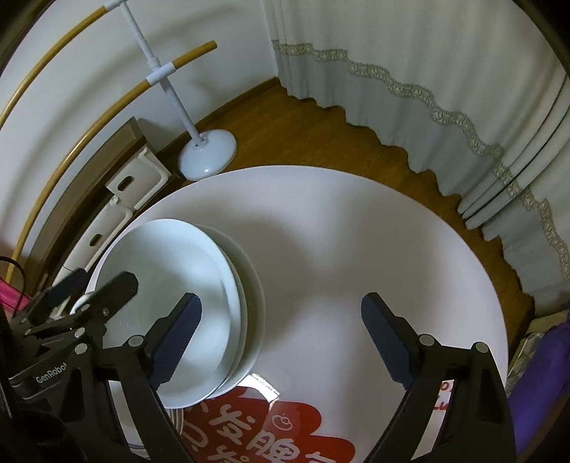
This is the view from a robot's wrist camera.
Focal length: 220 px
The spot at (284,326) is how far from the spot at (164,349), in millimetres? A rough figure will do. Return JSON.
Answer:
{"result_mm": 128}
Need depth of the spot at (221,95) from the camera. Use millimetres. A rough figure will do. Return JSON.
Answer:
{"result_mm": 1249}
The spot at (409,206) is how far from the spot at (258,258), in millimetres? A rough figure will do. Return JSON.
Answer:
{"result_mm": 160}
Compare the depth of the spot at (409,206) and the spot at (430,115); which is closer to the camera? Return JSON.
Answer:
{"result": "spot at (409,206)"}
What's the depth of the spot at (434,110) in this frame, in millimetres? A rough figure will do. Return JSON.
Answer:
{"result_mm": 607}
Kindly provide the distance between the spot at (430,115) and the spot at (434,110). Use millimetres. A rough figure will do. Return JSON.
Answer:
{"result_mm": 34}
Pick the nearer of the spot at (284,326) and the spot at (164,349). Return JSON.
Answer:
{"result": "spot at (164,349)"}
